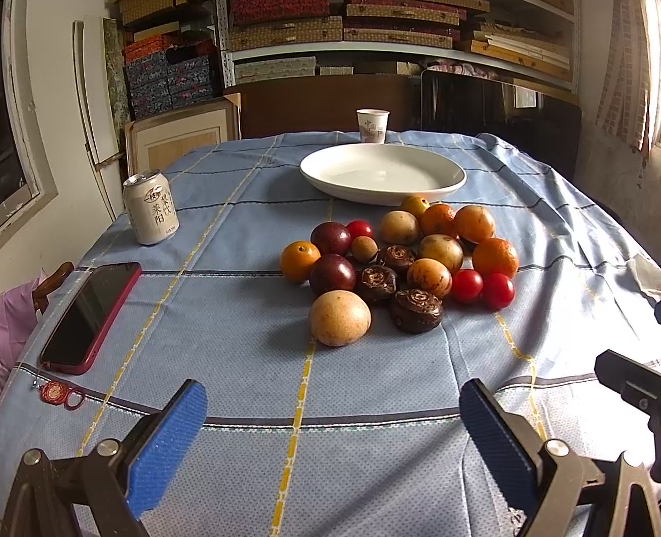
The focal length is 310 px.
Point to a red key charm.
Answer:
(59,393)

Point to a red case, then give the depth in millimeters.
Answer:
(91, 310), 260 millimeters

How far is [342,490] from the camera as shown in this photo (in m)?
0.129

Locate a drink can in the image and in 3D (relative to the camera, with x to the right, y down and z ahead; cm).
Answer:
[150, 207], at (-22.6, -8.1, 34.1)

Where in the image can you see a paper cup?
[372,124]

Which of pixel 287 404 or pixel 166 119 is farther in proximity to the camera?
pixel 166 119

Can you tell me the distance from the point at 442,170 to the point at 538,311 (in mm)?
328

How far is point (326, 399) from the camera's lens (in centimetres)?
18.2

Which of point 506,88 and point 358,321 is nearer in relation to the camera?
point 358,321

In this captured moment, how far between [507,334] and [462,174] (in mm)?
300

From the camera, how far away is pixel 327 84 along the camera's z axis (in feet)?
4.269

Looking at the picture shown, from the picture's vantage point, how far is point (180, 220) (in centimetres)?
42.2

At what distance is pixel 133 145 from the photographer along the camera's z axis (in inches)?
51.90

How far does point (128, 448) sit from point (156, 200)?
356mm

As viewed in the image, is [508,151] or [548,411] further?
[508,151]

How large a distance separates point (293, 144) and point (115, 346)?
0.624 metres

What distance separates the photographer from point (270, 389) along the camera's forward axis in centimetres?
19.3

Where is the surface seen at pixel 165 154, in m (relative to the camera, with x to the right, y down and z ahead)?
(-0.831, -0.600, 1.354)

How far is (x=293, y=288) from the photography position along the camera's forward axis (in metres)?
0.286

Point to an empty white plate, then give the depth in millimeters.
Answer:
[383,173], 516 millimeters

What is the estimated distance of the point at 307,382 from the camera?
0.196m

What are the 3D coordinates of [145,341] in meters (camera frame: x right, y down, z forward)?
(-0.165, 0.061, 0.236)
